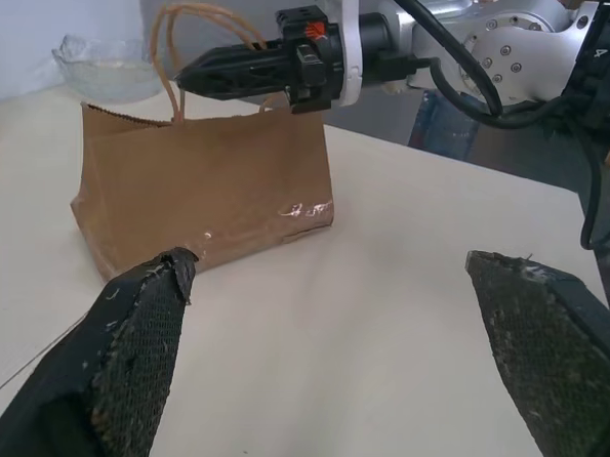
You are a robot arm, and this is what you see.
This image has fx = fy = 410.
The nearer to the camera, of the point at (244, 70) and the point at (84, 198), is the point at (244, 70).
Seen from the camera, the point at (306, 291) lies further off than the point at (527, 114) by about 0.095 m.
The point at (46, 286) sits 0.303 m from the camera.
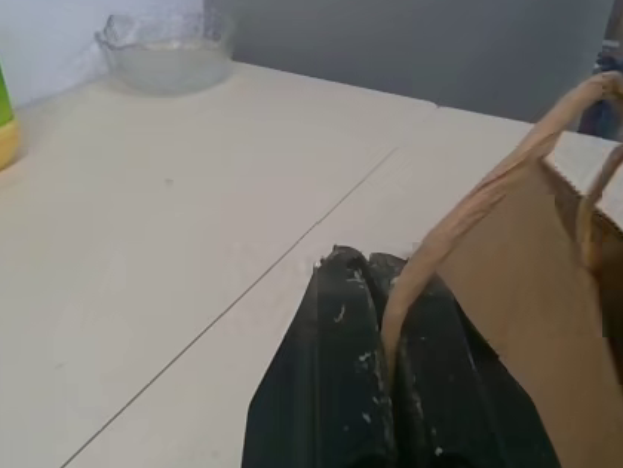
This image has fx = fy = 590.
The nearer to the camera, of the point at (111, 385) and the point at (37, 198), is the point at (111, 385).
The point at (436, 394) sits 0.061 m from the camera.
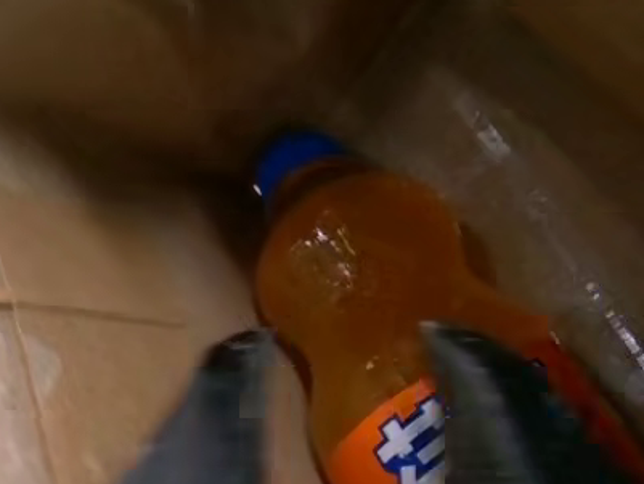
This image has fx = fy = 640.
The nearer to the camera, of the orange bottle at (419, 434) and the point at (511, 259), is the orange bottle at (419, 434).
The point at (501, 222) sits 0.143 m from the camera.
